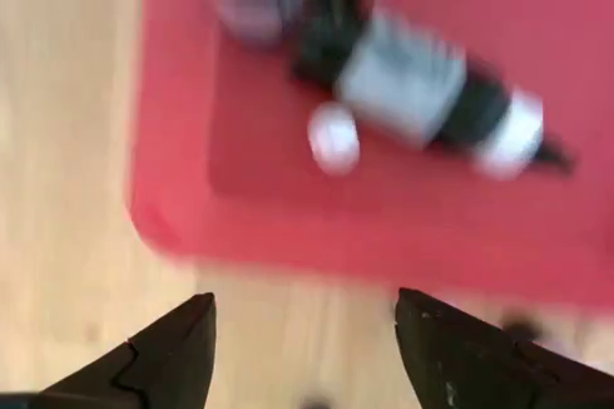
Query: What is the distance that the fingertips are from the white cap seen at column 333, row 136? Report lengths in centimeters. Tell me briefly.
Result: 7.2 cm away.
